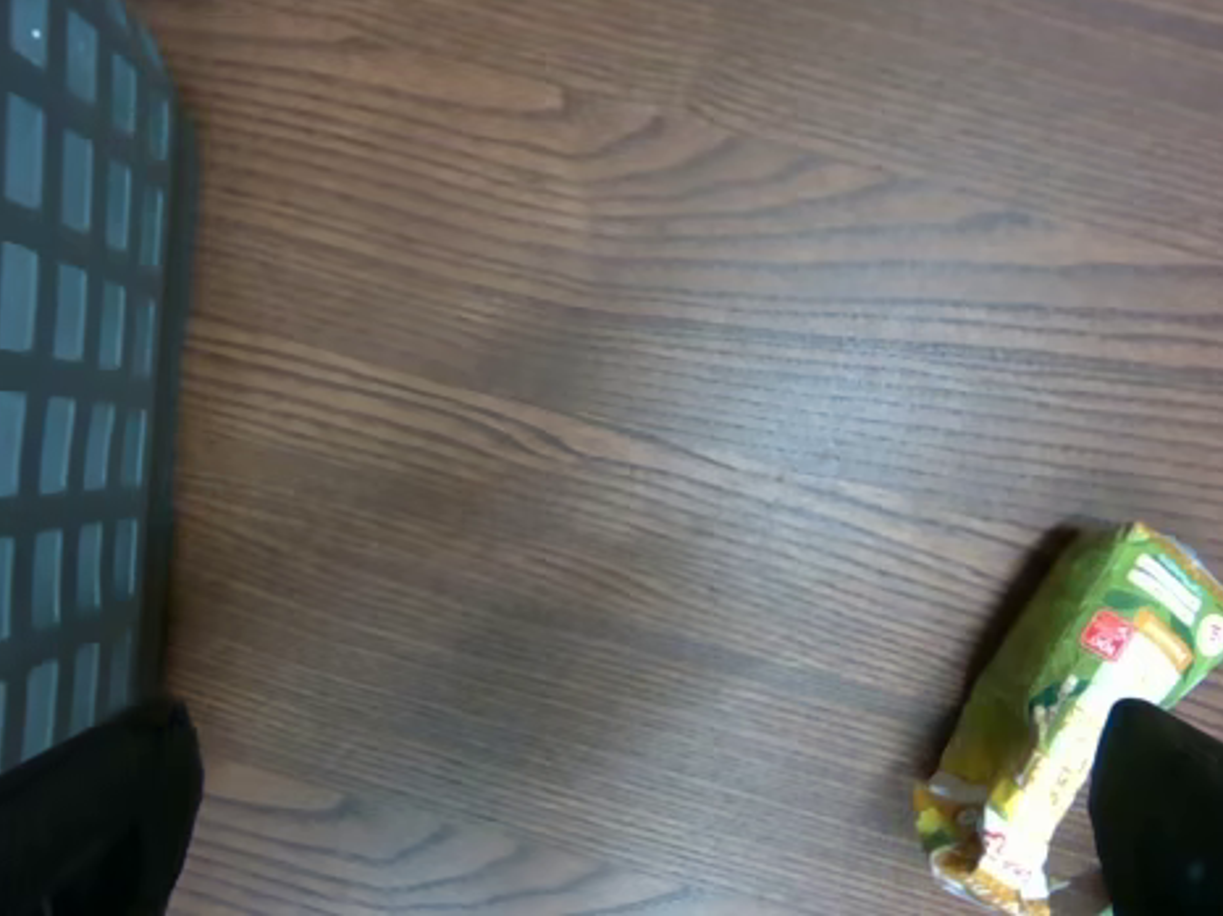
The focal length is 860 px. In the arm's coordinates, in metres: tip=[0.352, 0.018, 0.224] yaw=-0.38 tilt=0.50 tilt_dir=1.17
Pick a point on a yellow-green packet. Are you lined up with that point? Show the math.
Yellow-green packet: at (1129, 625)
Where the gripper would land: (622, 561)
Gap right in the picture ≈ 0.165 m
Gap up in the picture ≈ -0.016 m
Picture right, in the arm's axes = (cos(yaw), sin(yaw)) = (cos(-0.38), sin(-0.38)) = (0.929, -0.371)
Picture up, in the arm's axes = (-sin(yaw), cos(yaw)) = (0.371, 0.929)
Move = gap right · picture right + gap up · picture up = 0.165 · (0.929, -0.371) + (-0.016) · (0.371, 0.929) = (0.147, -0.076) m
New position = tip + move = (0.352, 0.018) + (0.147, -0.076) = (0.499, -0.058) m
Distance to move = √(0.147² + (-0.076)²) = 0.165 m
Lined up (within 0.02 m)? 0.165 ≥ 0.02, so no
